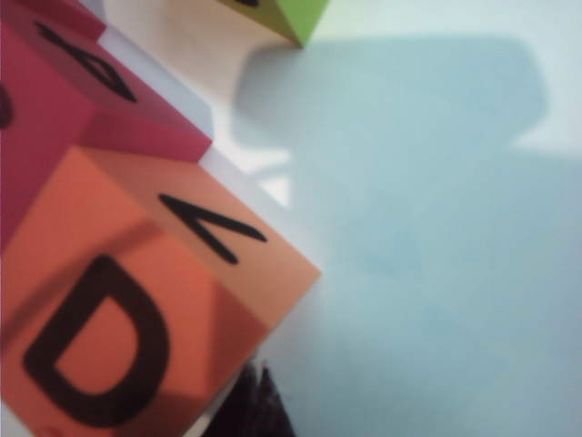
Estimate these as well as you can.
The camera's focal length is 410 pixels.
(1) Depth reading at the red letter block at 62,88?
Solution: About 7.9 cm.
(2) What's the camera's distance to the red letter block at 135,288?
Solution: About 7.6 cm.
